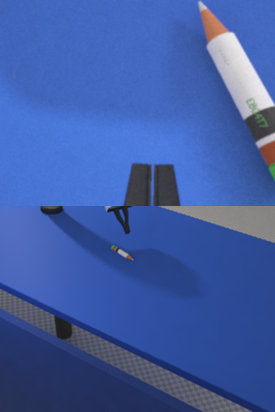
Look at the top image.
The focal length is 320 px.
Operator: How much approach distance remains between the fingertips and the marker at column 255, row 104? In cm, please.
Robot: 5.1 centimeters
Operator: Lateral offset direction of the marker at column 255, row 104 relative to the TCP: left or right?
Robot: right
